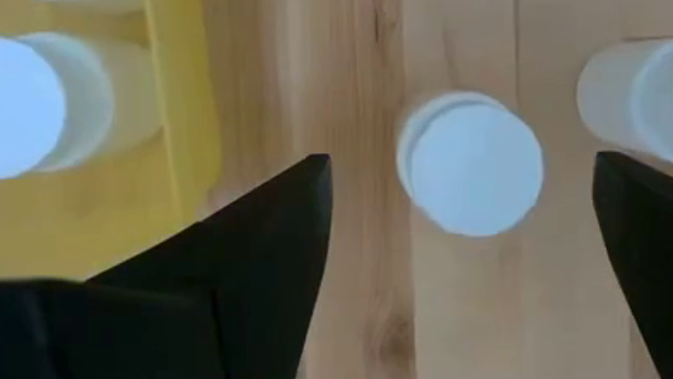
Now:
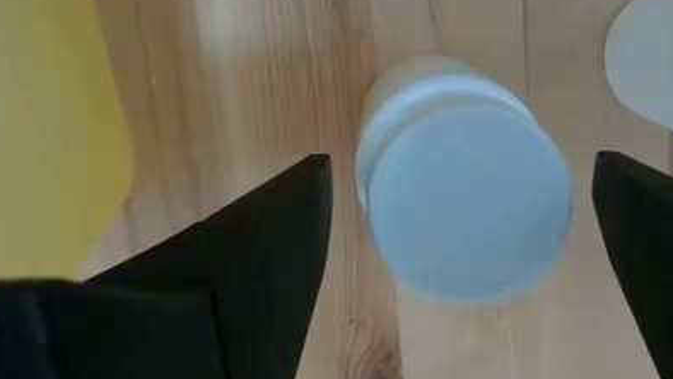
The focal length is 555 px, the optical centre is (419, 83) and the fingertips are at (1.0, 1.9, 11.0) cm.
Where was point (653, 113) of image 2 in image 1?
[608, 133]
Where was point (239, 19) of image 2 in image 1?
[307, 54]
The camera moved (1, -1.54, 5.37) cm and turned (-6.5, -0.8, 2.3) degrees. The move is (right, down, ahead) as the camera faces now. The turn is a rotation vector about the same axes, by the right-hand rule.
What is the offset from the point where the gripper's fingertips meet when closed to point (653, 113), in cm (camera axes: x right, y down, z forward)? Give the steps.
In image 1: (608, 133)
Lens distortion: small
Corrected for the turn = (608, 133) rotated by (6.5, 0.8, -2.3) degrees = (617, 62)
Parallax in y = 62 - 113 = -51 px
Pixels from centre = 62 - 83 = -21 px
Depth = (focal length * move down - pixels from centre * move ahead) / parallax = (555 * (-1.54) - (-21) * 5.37) / (-51) = (-854.7 - (-112.77)) / (-51) = -741.93 / (-51) = 14.5 cm
Right of the camera = (x - centre x) * depth / focal length = (653 - 419) * 14.5 / 555 = 6.1 cm
Down from the camera = (y - centre y) * depth / focal length = (113 - 83) * 14.5 / 555 = 0.8 cm
From the fingertips = (right, down, depth) - fingertips = (6.1, 0.8, 14.5) - (1.0, 1.9, 11.0) = (5.1, -1.1, 3.5) cm
Would closing now pinch that exact spot? no
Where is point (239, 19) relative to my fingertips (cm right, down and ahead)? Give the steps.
In image 1: (307, 54)
Lens distortion: small
Corrected for the turn = (307, 54) rotated by (6.5, 0.8, -2.3) degrees = (311, -5)
Parallax in x = 311 - 239 = 72 px
Pixels from centre = 311 - 419 = -108 px
Depth = (focal length * move right - pixels from centre * move ahead) / parallax = (555 * 1 - (-108) * 5.37) / 72 = (555 - (-579.96)) / 72 = 1134.96 / 72 = 15.8 cm
Right of the camera = (x - centre x) * depth / focal length = (239 - 419) * 15.8 / 555 = -5.1 cm
Down from the camera = (y - centre y) * depth / focal length = (19 - 83) * 15.8 / 555 = -1.8 cm
From the fingertips = (right, down, depth) - fingertips = (-5.1, -1.8, 15.8) - (1.0, 1.9, 11.0) = (-6.1, -3.7, 4.8) cm
Would closing now pinch that exact spot? no
